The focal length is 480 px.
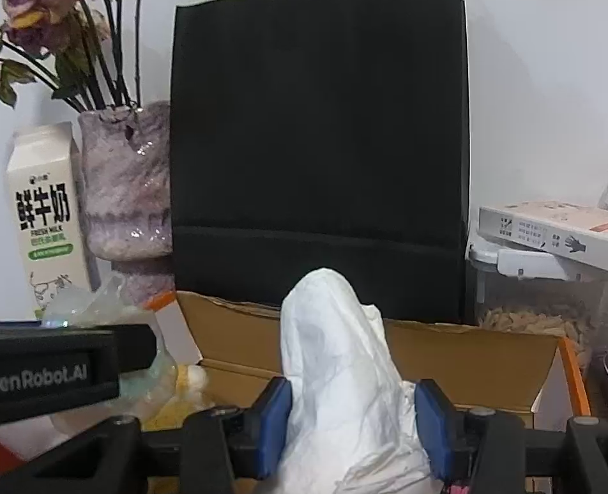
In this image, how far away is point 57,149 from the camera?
436 millimetres

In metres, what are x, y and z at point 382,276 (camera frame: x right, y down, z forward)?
(0.059, 0.022, 0.353)

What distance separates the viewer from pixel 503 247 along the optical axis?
12.63 inches

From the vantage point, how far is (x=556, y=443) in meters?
0.083

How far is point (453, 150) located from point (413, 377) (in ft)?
0.564

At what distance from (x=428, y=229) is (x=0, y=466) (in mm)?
323

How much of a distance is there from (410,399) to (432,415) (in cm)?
2.7

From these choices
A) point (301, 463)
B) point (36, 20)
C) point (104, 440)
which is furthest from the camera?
point (36, 20)

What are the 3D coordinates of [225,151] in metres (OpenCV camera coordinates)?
(-0.066, -0.080, 0.387)

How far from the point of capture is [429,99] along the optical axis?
304mm

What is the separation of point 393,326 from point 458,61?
19.5 centimetres

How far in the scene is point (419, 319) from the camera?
0.348 m

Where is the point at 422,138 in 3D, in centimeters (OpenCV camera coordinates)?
(8.0, -7.5, 31.5)

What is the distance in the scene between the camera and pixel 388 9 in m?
0.302

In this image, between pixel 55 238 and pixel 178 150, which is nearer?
pixel 178 150

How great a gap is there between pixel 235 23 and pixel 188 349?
28.3cm

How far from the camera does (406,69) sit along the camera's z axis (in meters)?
0.307

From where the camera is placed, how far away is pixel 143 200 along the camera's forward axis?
1.402 feet

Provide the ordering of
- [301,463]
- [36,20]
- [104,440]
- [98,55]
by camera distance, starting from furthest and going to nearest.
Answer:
[98,55], [36,20], [301,463], [104,440]

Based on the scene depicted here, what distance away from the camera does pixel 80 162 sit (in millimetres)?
447

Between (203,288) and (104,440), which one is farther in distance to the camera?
(203,288)

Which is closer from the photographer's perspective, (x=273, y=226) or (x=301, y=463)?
(x=301, y=463)

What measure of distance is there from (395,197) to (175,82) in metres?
0.217
